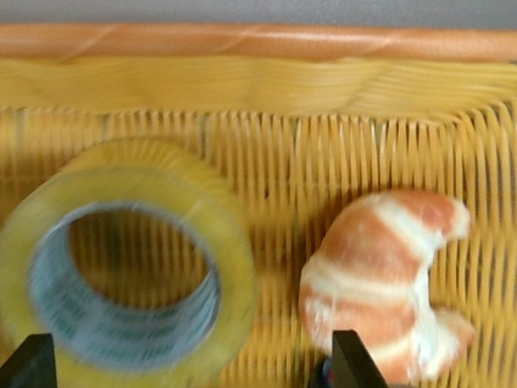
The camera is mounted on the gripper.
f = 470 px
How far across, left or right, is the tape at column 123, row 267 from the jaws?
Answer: It comes to 0.042 meters left.
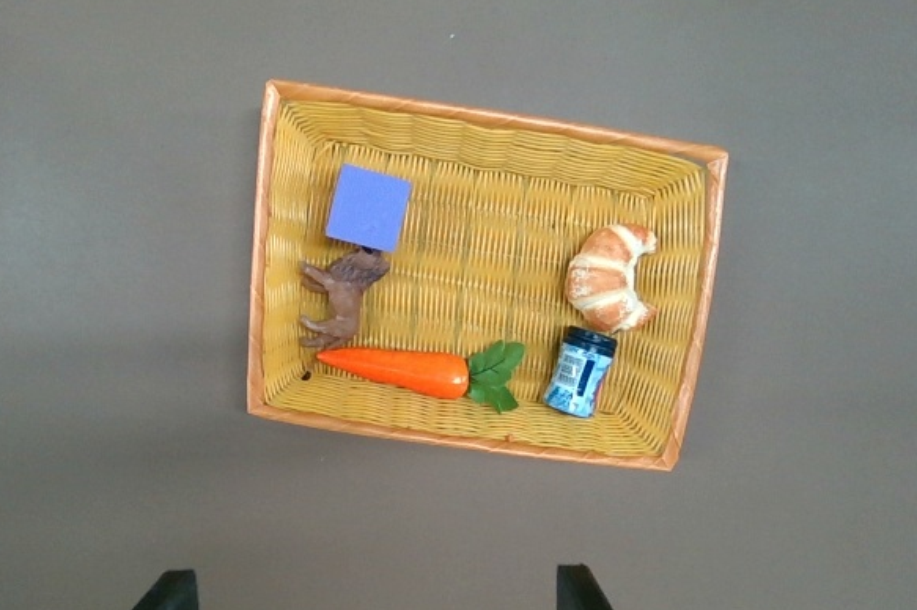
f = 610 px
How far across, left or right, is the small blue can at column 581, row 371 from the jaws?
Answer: It comes to 0.160 meters right.
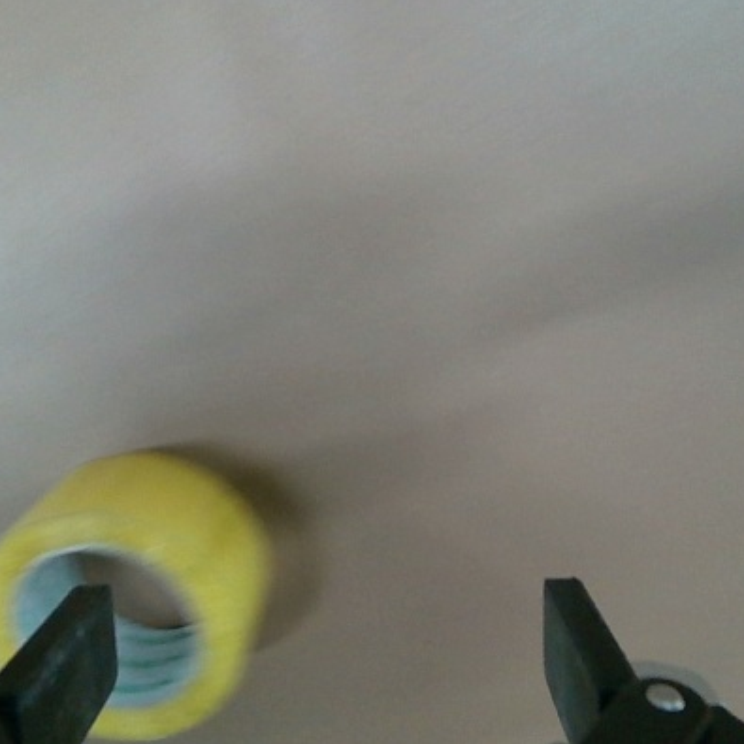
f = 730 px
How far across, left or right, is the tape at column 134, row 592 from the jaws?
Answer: It comes to 0.095 meters left.
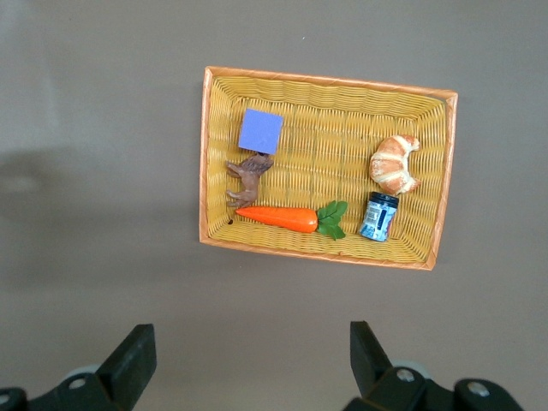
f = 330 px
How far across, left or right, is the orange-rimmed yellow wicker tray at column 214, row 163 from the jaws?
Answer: It comes to 0.087 meters left.
